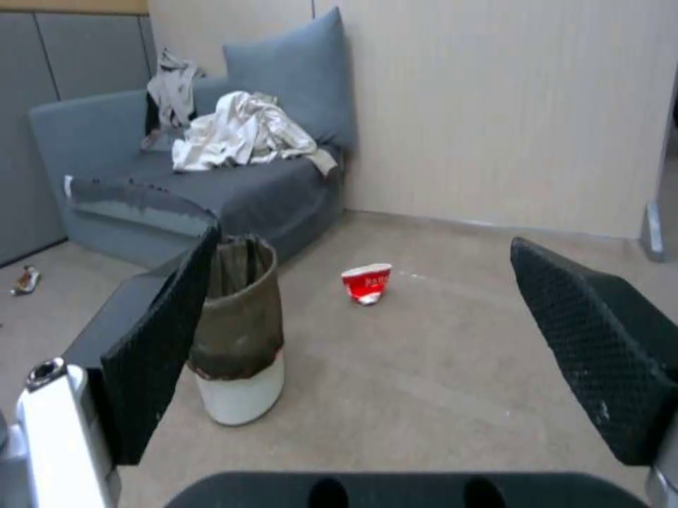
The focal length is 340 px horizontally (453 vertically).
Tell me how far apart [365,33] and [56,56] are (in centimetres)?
159.4

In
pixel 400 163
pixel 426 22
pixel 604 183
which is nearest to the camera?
pixel 604 183

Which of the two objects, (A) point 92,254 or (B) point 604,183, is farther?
(A) point 92,254

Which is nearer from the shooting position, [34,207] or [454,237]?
[454,237]

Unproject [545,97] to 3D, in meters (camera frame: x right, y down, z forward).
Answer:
(0.718, -0.418, 1.186)

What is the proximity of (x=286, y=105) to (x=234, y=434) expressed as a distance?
1112 mm

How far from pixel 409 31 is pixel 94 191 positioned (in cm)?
140.8

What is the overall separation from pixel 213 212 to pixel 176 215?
8.69 inches

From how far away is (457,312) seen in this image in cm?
98.1

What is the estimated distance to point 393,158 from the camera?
153.1 centimetres

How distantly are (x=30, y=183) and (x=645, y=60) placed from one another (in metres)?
2.610

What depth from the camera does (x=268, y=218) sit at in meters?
1.206

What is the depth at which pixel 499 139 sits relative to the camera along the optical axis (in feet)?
4.243

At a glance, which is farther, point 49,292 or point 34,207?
point 34,207

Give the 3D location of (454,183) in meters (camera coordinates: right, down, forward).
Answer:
(0.478, -0.227, 1.426)

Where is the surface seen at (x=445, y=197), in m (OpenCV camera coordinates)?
(0.453, -0.189, 1.459)

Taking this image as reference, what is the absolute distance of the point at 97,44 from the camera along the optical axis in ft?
6.170

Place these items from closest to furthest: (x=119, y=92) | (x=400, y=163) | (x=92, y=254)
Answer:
(x=400, y=163) → (x=92, y=254) → (x=119, y=92)

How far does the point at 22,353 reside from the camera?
1063 millimetres

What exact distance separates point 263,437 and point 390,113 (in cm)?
113.0

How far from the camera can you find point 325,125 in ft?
4.873

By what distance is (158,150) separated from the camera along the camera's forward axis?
1.899m

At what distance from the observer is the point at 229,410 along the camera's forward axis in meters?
0.727
